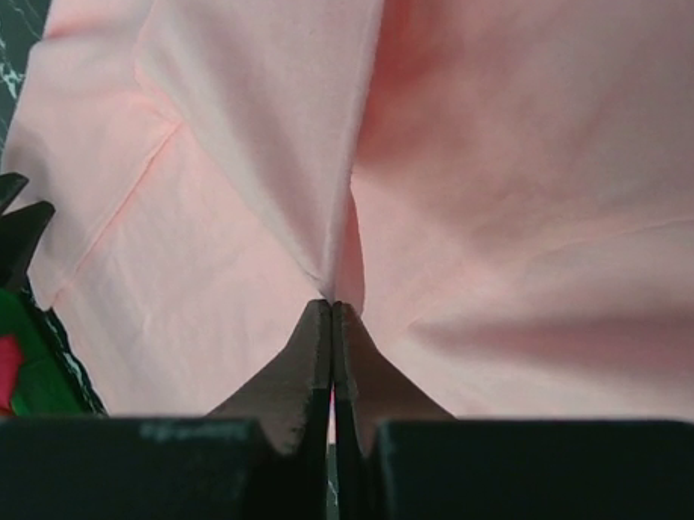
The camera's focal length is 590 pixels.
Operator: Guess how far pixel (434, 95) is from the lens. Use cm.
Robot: 19.1 centimetres
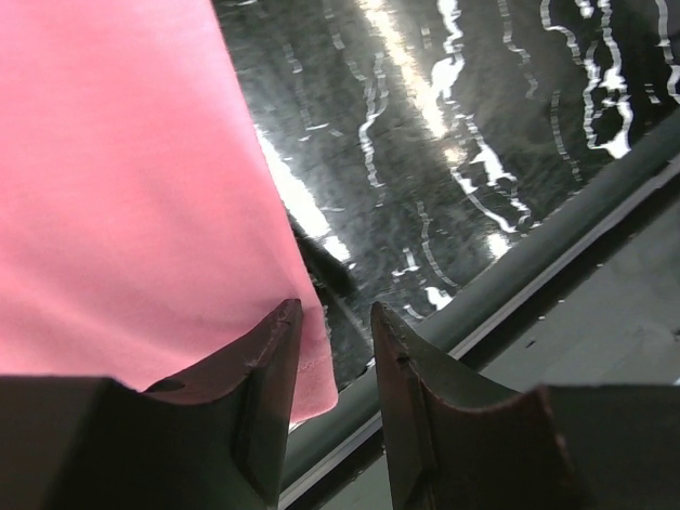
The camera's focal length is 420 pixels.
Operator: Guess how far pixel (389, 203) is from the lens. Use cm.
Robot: 15.4 centimetres
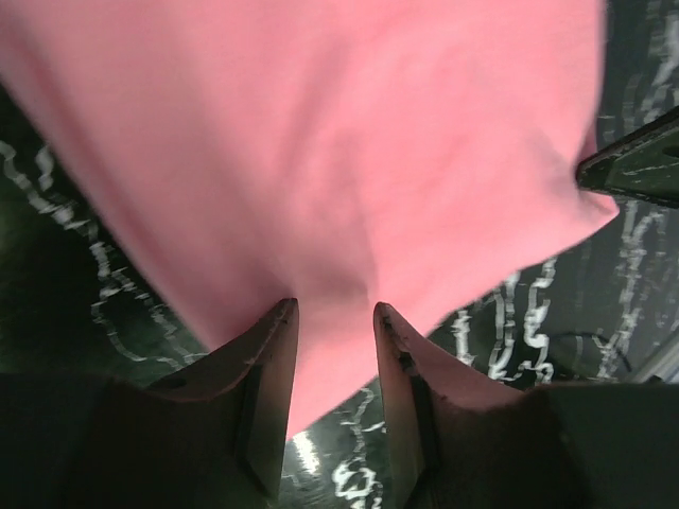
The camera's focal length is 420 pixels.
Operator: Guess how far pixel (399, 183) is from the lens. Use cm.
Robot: 17.3 centimetres
